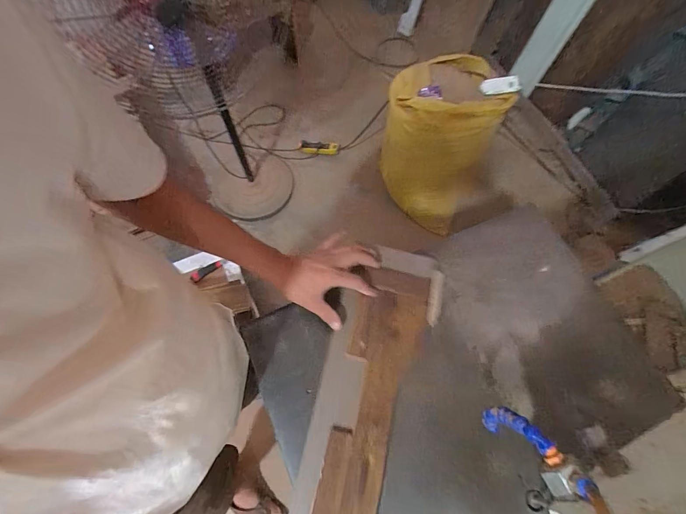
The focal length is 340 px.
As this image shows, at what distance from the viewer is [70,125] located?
0.671ft

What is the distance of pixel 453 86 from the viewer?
1317mm

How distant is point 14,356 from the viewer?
0.613 ft

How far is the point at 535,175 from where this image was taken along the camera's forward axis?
6.201 feet

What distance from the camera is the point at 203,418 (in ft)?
1.207

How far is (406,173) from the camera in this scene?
1486 mm

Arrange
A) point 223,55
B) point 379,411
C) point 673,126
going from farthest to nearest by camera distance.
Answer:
point 673,126 → point 223,55 → point 379,411

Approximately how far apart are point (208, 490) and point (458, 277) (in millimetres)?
574

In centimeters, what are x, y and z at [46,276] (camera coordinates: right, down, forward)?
(-17.5, 1.1, 19.8)

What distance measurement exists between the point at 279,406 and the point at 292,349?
3.25 inches

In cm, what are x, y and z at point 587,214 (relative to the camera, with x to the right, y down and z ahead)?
(124.4, -21.7, 171.2)

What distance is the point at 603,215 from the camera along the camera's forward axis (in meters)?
1.671

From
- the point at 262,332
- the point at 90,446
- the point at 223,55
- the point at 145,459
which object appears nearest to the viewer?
the point at 90,446

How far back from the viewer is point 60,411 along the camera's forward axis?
22.5cm

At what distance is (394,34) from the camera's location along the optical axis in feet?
6.384

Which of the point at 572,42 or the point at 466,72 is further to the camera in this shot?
the point at 572,42

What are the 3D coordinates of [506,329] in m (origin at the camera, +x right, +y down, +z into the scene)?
(0.267, 0.118, 0.548)

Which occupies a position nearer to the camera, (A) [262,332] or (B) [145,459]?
(B) [145,459]

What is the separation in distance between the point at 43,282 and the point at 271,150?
1.695m

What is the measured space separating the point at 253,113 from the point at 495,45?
138.2 cm

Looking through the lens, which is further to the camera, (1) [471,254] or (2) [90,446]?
(1) [471,254]

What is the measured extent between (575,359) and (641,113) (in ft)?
5.154

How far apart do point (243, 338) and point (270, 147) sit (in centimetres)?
150.4
